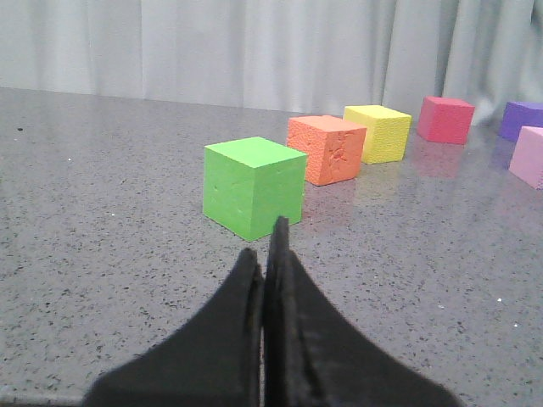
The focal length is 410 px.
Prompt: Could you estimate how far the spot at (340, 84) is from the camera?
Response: 77 centimeters

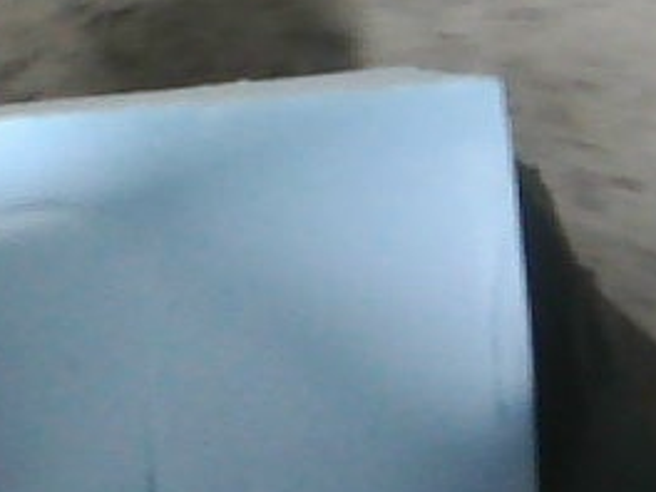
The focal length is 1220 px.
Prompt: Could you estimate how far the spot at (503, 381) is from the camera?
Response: 10 centimeters

